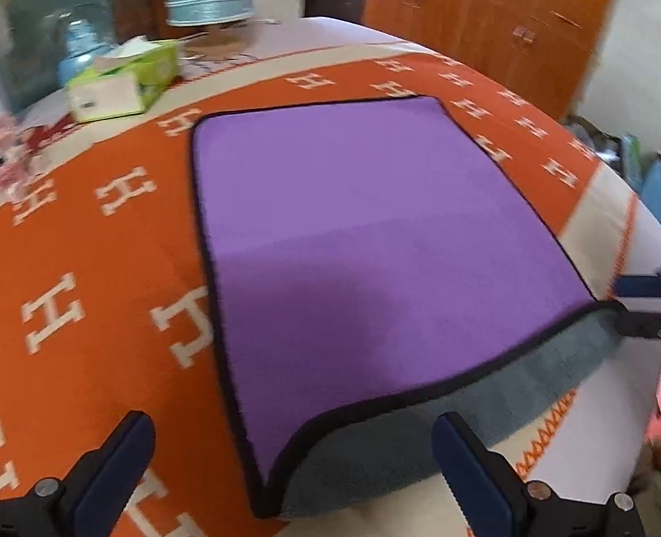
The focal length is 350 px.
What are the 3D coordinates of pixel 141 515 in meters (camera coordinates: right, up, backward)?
(-0.089, -0.116, -0.116)

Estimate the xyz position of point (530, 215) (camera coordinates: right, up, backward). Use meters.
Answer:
(0.187, 0.055, -0.285)

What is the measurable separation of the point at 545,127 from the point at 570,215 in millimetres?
244

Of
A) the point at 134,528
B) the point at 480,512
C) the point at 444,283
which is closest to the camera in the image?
the point at 480,512

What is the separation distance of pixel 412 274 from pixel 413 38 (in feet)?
7.045

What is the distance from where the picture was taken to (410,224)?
24.8 cm

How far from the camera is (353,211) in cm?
24.8

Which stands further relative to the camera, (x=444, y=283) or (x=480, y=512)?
(x=444, y=283)

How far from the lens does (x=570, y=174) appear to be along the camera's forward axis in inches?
14.65

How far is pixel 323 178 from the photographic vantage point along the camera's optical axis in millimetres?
267

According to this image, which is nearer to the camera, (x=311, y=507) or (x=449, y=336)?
(x=311, y=507)

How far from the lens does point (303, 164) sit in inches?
10.82

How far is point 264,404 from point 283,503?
5.4 centimetres

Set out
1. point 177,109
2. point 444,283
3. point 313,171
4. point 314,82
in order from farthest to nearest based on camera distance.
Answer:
1. point 314,82
2. point 177,109
3. point 313,171
4. point 444,283

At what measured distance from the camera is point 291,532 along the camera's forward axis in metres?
0.125

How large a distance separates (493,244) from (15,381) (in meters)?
0.351

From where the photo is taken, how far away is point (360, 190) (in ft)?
0.867

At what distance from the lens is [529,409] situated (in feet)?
0.546

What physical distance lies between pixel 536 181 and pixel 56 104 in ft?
2.200

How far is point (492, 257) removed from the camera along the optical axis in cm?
24.3

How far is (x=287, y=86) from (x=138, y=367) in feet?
1.187

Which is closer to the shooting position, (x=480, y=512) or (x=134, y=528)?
(x=480, y=512)

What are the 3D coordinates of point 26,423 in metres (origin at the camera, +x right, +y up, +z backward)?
(-0.175, -0.084, -0.128)
